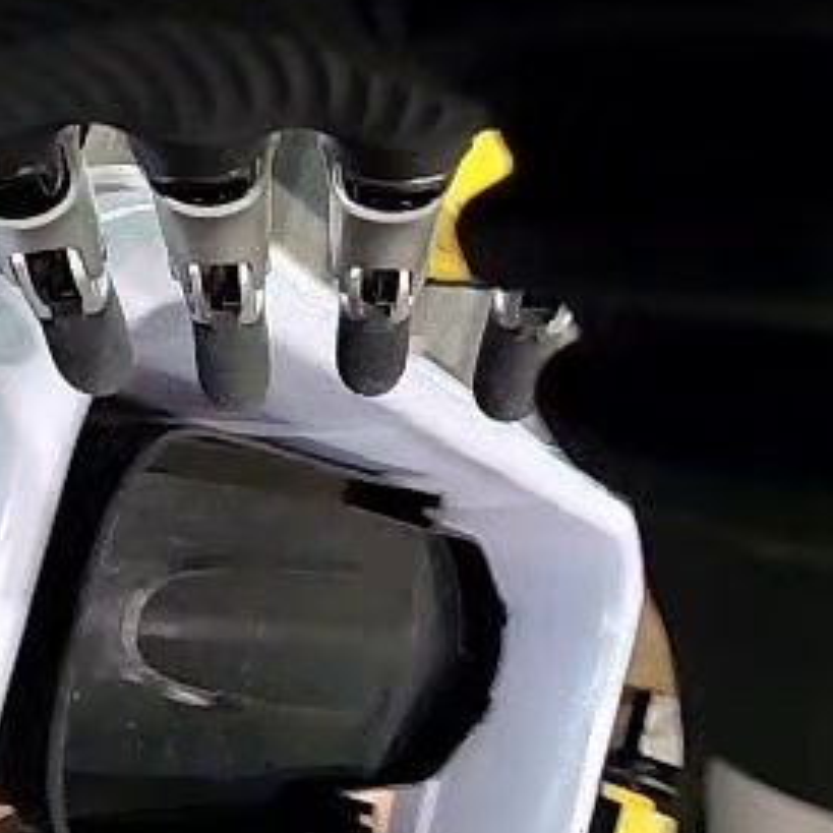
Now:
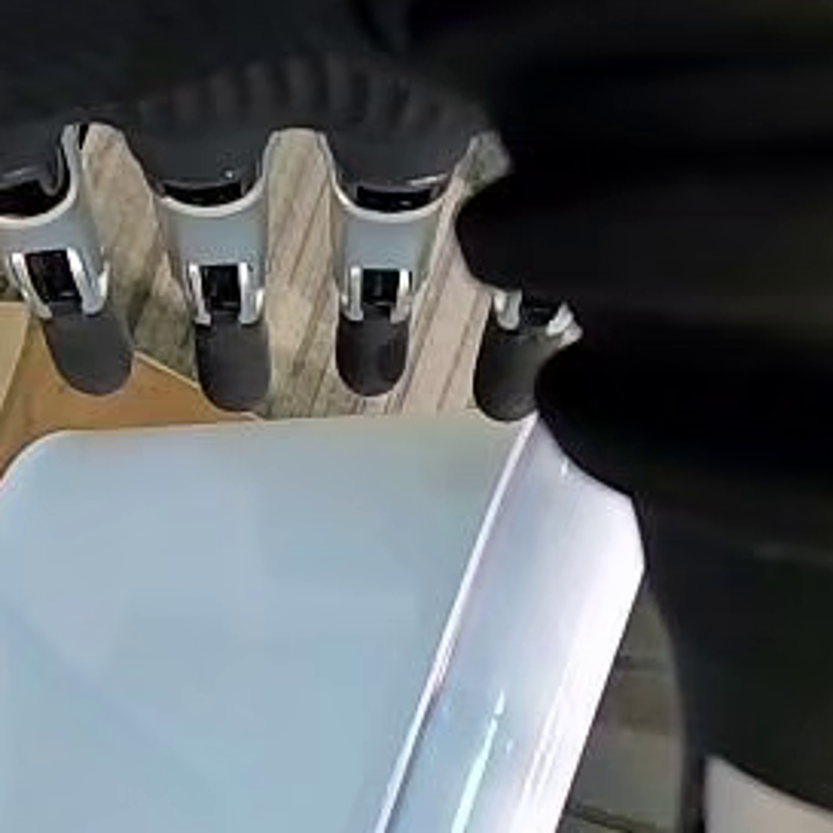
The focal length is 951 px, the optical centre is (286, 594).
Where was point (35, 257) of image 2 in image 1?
on the gripper
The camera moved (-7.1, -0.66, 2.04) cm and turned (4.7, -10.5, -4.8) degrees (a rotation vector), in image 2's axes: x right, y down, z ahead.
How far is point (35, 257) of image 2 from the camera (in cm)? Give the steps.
Match in image 1: it moves with the camera, so can't triangulate
Depth: about 13.9 cm
